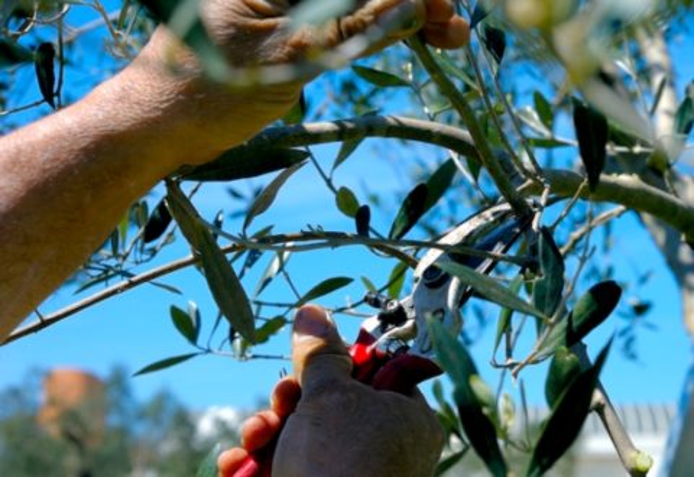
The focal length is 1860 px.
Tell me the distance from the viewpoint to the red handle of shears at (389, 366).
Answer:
around 85.5 cm
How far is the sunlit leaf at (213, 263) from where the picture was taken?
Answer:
around 88.1 cm
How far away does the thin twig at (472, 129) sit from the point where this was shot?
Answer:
around 85.2 cm
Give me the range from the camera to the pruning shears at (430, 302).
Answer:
around 86.3 cm
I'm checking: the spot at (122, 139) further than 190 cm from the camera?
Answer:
no
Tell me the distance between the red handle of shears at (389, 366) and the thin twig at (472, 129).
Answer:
around 11.5 cm
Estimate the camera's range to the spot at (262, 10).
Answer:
around 73.8 cm
